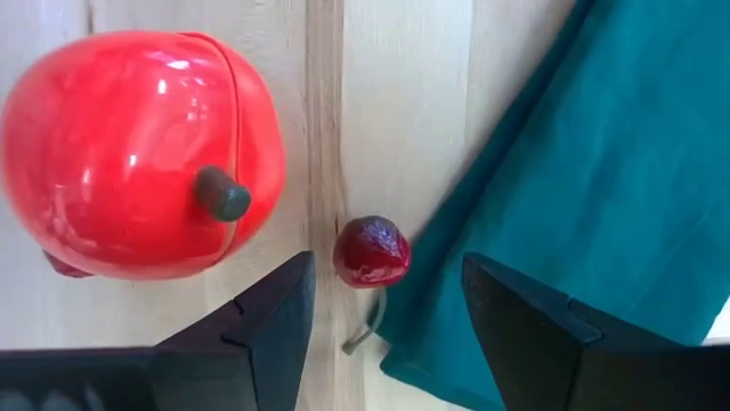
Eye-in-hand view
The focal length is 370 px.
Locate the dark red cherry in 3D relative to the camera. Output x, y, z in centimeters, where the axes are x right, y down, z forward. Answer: (0.2, 1.4, 11.2)
